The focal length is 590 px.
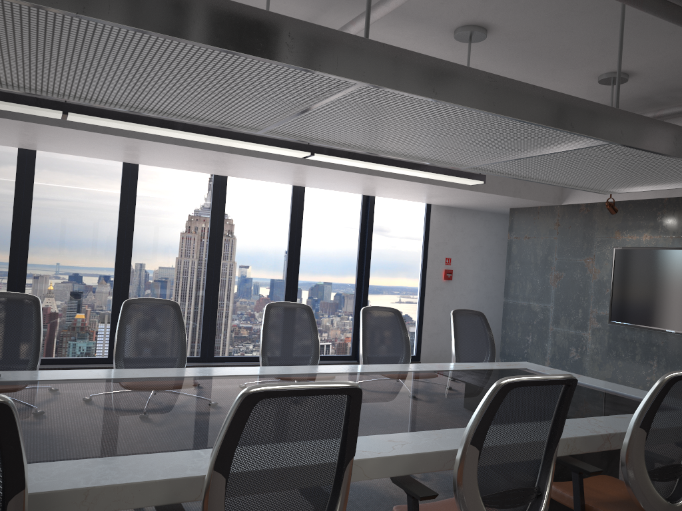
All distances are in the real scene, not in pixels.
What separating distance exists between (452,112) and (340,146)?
1.16m

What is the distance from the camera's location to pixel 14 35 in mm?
2330

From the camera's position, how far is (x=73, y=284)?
7.13 meters

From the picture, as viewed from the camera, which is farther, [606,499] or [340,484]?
[606,499]

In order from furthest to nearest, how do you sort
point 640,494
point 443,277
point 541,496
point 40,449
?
point 443,277 > point 640,494 > point 541,496 > point 40,449

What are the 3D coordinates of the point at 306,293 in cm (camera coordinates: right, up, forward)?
(-51, -56, 856)

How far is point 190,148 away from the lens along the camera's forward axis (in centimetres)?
588

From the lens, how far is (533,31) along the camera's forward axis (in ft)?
14.5

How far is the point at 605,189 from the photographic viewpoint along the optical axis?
5.10 meters

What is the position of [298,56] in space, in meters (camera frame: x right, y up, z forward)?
(-0.17, 0.81, 2.40)

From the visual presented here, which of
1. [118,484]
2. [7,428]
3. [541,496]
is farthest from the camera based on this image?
[541,496]

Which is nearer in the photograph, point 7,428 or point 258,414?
point 7,428

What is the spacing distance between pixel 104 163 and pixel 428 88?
5.65 meters

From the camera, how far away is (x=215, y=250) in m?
7.92

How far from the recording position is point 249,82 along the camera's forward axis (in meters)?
2.72

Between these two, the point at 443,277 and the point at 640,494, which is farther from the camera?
the point at 443,277

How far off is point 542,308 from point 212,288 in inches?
182

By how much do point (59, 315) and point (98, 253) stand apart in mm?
861

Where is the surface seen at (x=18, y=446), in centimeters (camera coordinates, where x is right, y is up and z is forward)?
(-78, -46, 143)

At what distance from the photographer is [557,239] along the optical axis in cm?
820

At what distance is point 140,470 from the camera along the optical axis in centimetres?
203

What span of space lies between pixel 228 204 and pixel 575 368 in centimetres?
510

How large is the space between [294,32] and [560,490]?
249 cm
